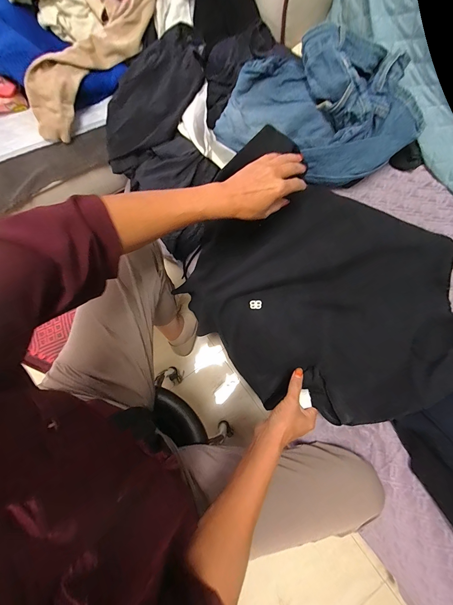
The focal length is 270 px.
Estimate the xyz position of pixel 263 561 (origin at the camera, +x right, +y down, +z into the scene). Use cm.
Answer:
(10.7, 74.9, 77.6)

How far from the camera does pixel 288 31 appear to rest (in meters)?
0.638

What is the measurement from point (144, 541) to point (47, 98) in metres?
0.783

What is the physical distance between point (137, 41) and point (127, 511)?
88.4cm

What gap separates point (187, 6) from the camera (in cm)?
61.4

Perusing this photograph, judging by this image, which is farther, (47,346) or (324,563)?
(324,563)

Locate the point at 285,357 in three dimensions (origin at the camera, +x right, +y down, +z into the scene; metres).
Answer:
(0.118, 0.111, 0.542)

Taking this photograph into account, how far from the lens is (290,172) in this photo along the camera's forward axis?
1.364 ft

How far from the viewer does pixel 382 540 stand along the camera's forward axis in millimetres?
509

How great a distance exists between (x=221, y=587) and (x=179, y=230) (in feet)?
1.827

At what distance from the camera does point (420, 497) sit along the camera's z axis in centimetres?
47.5

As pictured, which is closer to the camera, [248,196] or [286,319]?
[248,196]

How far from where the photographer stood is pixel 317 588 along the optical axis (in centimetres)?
76.6

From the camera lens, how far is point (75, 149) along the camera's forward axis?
64.1 cm

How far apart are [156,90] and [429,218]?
65.3cm

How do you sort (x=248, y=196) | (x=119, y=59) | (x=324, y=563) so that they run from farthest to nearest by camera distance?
(x=324, y=563), (x=119, y=59), (x=248, y=196)

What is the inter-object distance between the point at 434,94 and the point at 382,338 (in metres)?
0.514

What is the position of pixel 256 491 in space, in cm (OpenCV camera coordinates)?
(4.1, 25.8, 36.7)

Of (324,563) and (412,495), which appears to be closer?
(412,495)

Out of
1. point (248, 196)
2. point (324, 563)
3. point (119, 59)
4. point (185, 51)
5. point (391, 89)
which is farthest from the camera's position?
point (324, 563)

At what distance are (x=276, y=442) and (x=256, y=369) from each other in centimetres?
17.9

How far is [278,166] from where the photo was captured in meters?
0.404

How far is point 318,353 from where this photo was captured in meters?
0.517
